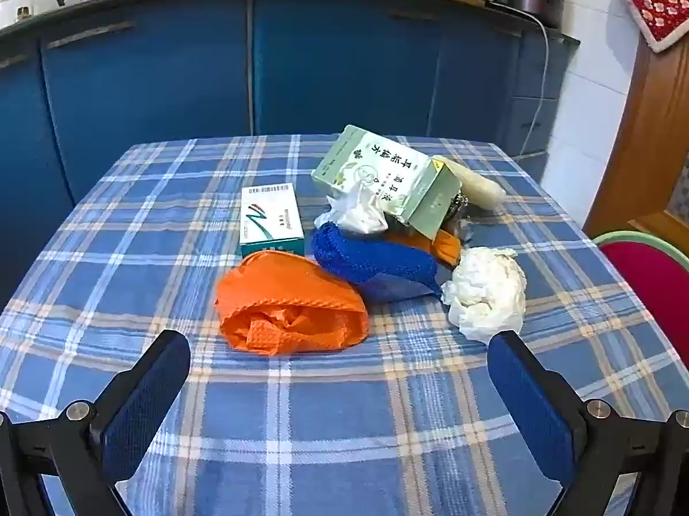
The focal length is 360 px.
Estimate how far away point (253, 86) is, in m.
0.61
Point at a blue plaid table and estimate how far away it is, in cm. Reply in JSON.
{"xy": [350, 440], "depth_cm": 15.9}
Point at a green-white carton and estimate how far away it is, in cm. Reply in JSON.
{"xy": [390, 180], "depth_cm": 25.6}
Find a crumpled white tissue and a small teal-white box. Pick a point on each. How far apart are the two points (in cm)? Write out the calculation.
Crumpled white tissue: pixel (484, 292), depth ~ 20.2 cm
Small teal-white box: pixel (271, 220), depth ~ 28.2 cm
Difference across the image ~ 15.1 cm
Depth difference = 28.2 - 20.2 = 8.0 cm
Distance = sqrt(difference across the image**2 + depth difference**2) = sqrt(15.1**2 + 8.0**2) = 17.1 cm
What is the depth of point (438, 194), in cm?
24.9
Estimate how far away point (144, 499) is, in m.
0.12
